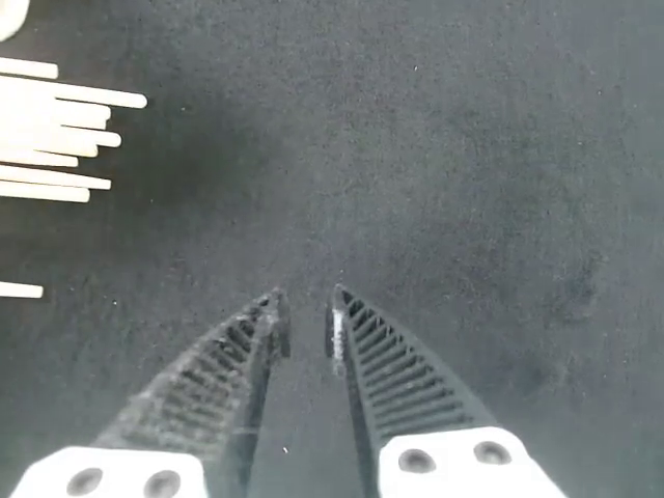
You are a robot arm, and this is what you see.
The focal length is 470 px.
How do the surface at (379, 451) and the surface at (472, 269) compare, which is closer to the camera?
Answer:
surface at (379, 451)
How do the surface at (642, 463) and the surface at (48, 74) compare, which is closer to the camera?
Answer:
surface at (48, 74)
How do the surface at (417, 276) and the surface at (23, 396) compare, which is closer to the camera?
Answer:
surface at (23, 396)
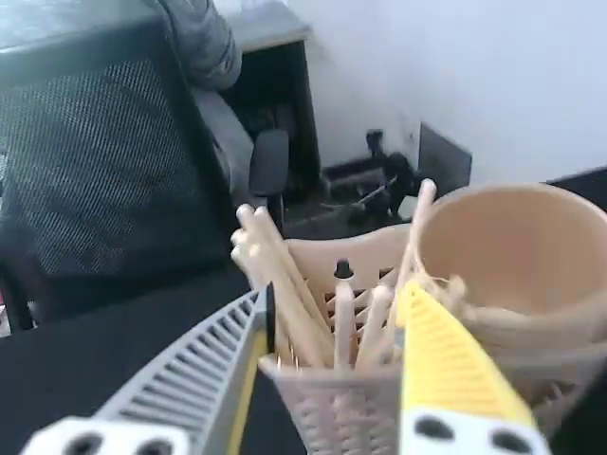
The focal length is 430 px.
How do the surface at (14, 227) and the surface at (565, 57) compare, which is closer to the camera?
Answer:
surface at (14, 227)
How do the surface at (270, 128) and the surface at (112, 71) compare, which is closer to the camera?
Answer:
surface at (112, 71)
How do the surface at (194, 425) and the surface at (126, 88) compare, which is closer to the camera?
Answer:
surface at (194, 425)
